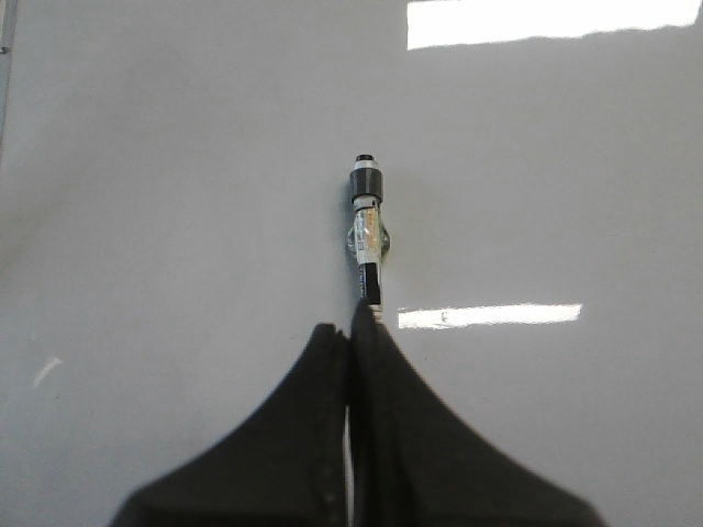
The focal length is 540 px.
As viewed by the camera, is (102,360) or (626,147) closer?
(102,360)

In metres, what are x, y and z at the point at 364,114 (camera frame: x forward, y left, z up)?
(0.406, -0.009, 0.094)

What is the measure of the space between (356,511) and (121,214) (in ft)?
1.13

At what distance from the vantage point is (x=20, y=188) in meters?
0.40

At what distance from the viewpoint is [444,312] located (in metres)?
0.37

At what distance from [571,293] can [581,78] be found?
0.538ft

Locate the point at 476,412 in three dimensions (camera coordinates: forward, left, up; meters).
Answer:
(0.357, -0.082, -0.114)

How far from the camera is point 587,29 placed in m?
0.42

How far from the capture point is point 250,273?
1.251ft

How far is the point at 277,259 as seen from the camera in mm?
383

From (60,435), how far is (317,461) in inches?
14.15

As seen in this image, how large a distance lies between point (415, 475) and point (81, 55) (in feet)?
1.47

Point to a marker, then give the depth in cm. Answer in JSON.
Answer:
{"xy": [368, 225], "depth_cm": 37.0}

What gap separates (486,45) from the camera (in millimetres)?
417

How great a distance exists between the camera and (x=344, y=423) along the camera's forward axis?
0.09 meters

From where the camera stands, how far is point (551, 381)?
361 mm

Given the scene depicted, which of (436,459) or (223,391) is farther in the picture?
(223,391)

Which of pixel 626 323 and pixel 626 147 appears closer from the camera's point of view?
pixel 626 323
